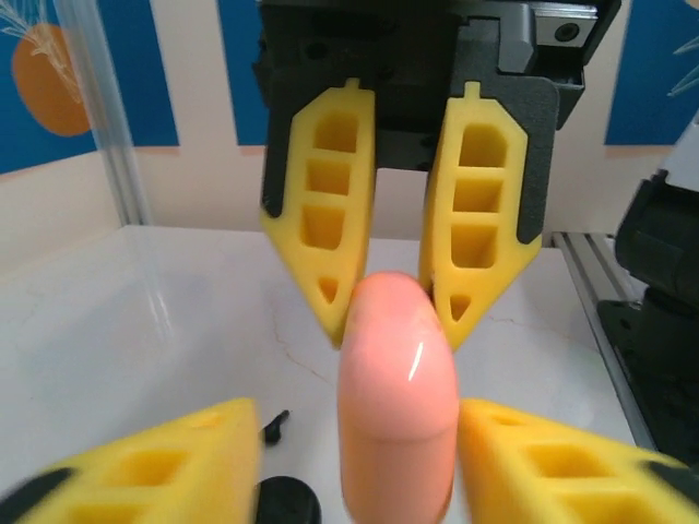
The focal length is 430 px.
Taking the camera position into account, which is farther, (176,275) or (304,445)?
(176,275)

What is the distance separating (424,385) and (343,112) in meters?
0.069

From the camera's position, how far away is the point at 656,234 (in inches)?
11.19

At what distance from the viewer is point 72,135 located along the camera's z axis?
0.685m

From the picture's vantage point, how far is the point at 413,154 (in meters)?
0.154

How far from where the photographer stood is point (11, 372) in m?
0.386

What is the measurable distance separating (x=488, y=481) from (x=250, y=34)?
2.266 feet

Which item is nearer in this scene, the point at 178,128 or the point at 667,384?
the point at 667,384

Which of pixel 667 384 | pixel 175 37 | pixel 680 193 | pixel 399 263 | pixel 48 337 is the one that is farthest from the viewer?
pixel 175 37

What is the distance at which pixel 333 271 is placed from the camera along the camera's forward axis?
0.103 m

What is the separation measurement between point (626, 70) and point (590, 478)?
0.617 m

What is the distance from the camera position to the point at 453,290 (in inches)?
3.96

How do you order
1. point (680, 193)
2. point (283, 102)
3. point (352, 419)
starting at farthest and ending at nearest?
point (680, 193), point (283, 102), point (352, 419)

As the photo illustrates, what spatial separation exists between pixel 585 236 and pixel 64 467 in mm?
660

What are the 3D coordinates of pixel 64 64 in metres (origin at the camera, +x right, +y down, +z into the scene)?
(-0.447, -0.308, 0.666)

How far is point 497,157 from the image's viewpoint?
10.4cm

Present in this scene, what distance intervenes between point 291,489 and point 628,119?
0.583m

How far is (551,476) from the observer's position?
0.069 metres

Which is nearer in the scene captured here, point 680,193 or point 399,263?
point 680,193

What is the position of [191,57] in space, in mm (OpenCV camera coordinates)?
(-247, -319, 666)

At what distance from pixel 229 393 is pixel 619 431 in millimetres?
288

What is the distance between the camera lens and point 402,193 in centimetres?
65.9

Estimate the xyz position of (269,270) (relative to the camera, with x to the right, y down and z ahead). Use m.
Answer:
(-0.104, 0.011, 0.554)
